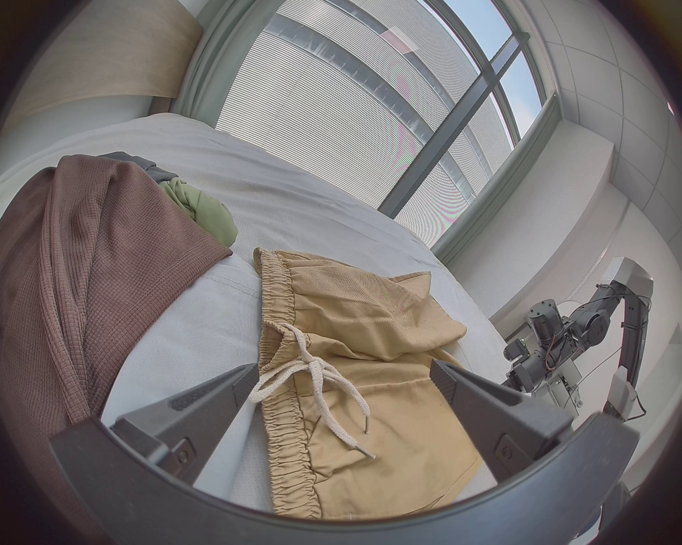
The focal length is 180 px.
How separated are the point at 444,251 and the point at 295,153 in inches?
64.64

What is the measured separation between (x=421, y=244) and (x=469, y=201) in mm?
839

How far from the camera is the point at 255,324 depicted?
0.479 feet

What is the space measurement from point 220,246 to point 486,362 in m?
0.669

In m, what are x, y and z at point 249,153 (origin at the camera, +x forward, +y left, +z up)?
(0.582, 0.349, 0.458)

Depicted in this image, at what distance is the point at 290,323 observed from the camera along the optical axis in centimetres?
15.1

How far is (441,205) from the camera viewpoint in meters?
1.498

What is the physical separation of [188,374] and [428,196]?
1.725 m

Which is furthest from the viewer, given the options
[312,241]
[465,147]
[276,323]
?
[465,147]

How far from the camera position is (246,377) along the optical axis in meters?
0.075

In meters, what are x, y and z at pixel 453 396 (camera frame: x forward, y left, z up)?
(0.066, -0.052, -0.057)

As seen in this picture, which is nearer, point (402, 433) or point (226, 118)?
point (402, 433)

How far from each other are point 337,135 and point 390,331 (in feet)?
4.073

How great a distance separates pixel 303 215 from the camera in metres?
0.417

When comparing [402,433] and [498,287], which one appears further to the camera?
[498,287]

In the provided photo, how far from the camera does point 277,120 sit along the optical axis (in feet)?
2.731

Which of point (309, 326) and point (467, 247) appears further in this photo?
point (467, 247)

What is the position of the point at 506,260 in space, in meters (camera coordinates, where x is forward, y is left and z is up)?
(1.480, -1.693, 0.132)

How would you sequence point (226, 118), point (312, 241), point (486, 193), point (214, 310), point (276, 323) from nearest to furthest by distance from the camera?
point (214, 310) → point (276, 323) → point (312, 241) → point (226, 118) → point (486, 193)

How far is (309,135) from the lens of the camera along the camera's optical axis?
0.955 metres

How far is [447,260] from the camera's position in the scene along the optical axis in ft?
6.112

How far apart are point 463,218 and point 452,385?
1.974 metres

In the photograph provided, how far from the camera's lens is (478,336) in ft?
1.740
